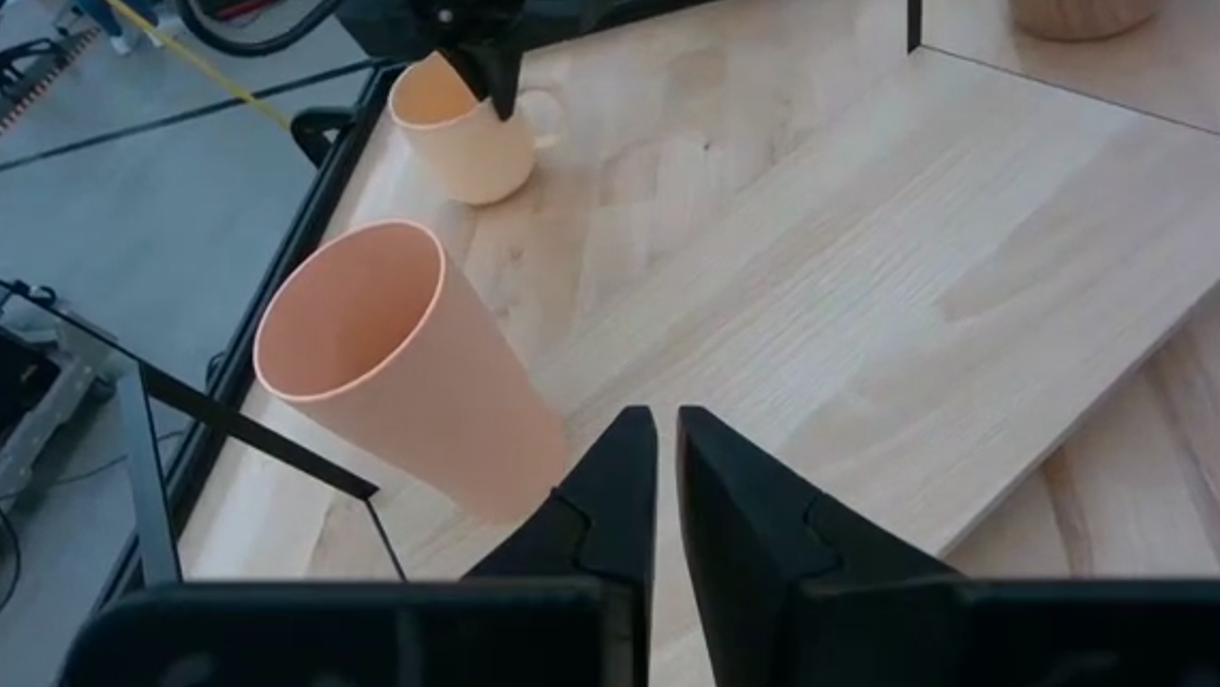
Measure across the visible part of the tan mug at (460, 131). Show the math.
Actual size: about 10.5 cm
Edges: (390, 107), (533, 156)
Size in pixels = sqrt((533 - 390)^2 + (156 - 107)^2) = 151 px
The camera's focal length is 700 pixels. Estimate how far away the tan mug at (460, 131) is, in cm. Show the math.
Distance = focal length * actual size / size in pixels = 700 * 10.5 / 151 = 48.7 cm
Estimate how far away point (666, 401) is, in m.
0.321
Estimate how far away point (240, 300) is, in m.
2.104
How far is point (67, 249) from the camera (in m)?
2.757
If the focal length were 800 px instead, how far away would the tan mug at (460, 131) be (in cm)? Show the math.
Distance = focal length * actual size / size in pixels = 800 * 10.5 / 151 = 55.6 cm
